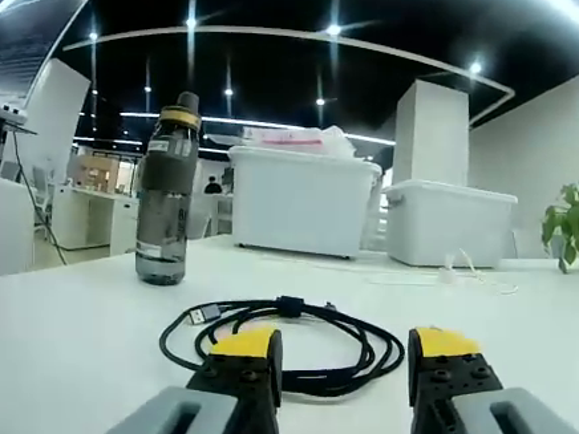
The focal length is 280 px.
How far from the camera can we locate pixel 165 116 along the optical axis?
0.33m

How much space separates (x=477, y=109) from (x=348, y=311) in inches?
171.17

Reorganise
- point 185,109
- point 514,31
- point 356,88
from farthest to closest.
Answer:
point 356,88
point 514,31
point 185,109

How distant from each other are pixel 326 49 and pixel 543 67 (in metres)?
2.70

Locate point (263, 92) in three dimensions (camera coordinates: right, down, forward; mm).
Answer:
(-502, -2064, 4369)

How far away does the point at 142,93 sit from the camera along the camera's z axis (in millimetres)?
4636

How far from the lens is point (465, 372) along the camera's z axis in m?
0.07

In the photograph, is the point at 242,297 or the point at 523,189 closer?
the point at 242,297

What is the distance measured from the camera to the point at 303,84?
3960mm

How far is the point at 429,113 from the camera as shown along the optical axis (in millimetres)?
2761

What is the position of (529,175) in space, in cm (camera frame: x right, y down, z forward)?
(274.8, -43.7, 233.8)

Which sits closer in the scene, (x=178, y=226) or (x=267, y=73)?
(x=178, y=226)

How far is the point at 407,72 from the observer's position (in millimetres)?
3069

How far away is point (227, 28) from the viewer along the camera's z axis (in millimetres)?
2611

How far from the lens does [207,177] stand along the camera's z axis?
5.95 meters

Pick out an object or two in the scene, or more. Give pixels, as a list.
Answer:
- white desktop [57,361]

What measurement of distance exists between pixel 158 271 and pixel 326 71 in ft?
12.65

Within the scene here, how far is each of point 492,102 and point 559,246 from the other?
3461mm
